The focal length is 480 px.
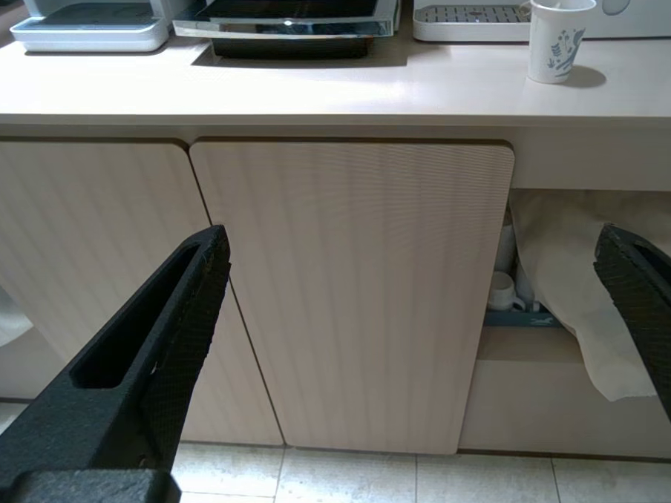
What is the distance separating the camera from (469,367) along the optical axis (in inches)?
34.27

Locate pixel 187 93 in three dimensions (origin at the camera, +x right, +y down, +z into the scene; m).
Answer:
(-0.191, -0.207, 0.650)

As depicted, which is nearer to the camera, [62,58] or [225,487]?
[62,58]

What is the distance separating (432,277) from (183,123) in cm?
40.4

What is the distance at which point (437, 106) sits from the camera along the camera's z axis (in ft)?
1.884

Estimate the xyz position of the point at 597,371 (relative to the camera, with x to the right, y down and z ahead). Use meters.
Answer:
(0.478, 0.218, 0.842)

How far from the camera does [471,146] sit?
22.48 inches

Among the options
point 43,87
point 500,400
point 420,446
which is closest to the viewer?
point 43,87

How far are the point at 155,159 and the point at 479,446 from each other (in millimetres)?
936

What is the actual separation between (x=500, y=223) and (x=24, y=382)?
128.4 cm

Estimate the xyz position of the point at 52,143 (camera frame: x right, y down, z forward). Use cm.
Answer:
(-36.0, -13.8, 65.1)

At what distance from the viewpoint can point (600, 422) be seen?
98.2cm

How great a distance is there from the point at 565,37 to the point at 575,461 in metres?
0.984

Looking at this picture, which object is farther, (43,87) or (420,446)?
(420,446)

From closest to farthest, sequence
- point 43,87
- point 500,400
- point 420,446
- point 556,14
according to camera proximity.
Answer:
point 556,14
point 43,87
point 500,400
point 420,446

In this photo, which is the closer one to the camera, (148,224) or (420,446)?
(148,224)

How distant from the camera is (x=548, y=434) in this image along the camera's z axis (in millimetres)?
1033

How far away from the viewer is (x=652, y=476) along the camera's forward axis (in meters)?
1.062

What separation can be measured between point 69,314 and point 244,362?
1.060 ft

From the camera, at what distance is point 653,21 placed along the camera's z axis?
2.212 ft

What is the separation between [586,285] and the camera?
83.5cm

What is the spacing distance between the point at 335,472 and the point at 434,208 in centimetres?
79.2

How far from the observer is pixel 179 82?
676 mm
